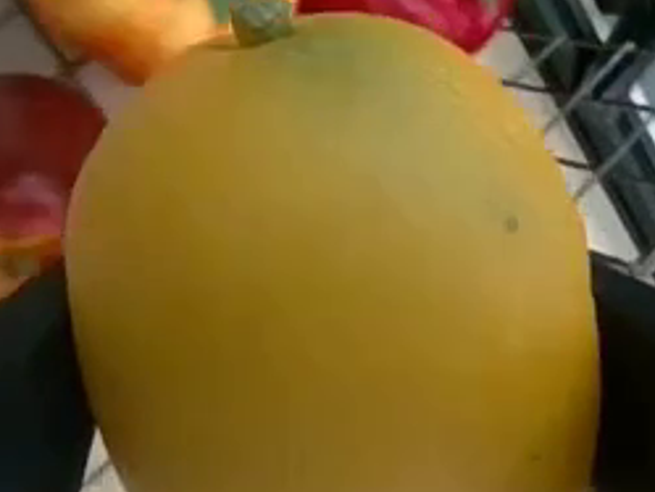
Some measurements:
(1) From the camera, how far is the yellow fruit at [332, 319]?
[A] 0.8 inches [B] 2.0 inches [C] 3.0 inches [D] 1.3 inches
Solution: C
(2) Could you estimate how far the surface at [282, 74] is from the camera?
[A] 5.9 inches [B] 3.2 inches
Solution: B
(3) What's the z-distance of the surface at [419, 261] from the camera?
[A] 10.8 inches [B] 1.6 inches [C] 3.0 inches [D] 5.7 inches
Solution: C
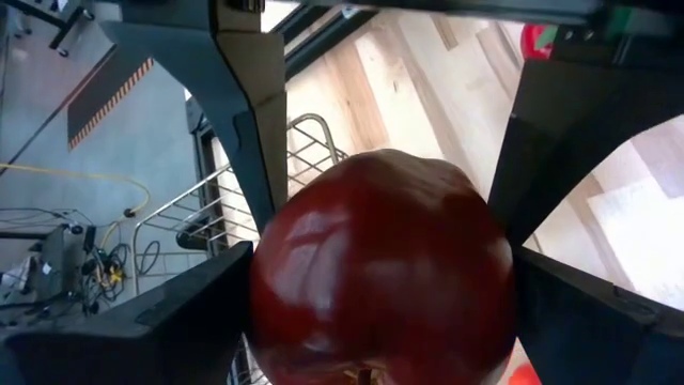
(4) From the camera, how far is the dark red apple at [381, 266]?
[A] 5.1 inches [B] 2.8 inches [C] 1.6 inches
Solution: B
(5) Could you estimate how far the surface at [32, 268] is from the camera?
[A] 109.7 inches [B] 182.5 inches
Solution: A
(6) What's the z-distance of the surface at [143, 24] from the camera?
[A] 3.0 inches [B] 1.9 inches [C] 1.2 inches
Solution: A
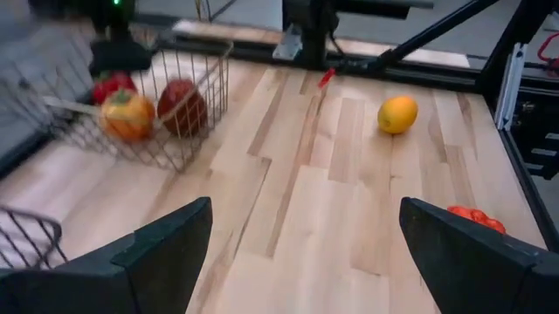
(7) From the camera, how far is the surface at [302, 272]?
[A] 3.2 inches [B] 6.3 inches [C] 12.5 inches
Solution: C
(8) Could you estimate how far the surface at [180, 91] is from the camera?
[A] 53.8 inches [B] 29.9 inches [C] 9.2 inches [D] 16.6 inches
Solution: D
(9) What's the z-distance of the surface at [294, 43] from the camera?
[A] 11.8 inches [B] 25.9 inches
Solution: B
